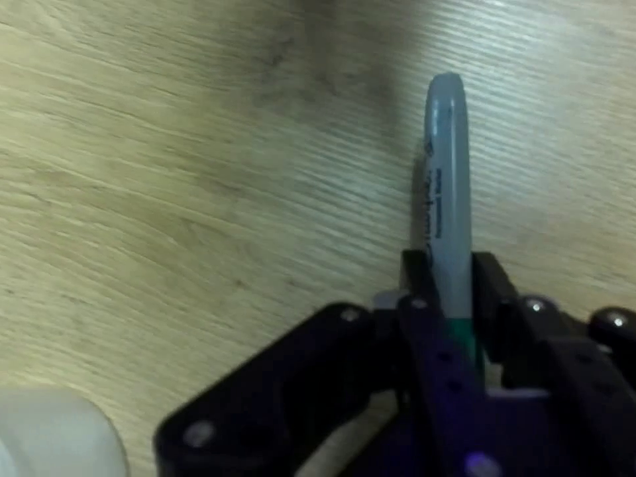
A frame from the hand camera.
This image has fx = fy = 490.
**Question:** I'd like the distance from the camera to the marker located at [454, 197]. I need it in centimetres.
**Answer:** About 15.8 centimetres from the camera.

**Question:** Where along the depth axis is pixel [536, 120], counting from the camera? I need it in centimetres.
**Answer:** That's 19.8 centimetres.

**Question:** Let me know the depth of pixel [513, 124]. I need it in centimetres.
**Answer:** Around 20.0 centimetres.

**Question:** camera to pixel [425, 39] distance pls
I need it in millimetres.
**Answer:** That's 213 millimetres.

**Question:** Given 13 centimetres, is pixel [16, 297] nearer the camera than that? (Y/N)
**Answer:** N

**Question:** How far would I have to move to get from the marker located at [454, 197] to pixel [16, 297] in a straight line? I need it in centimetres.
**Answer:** Just about 19.7 centimetres.

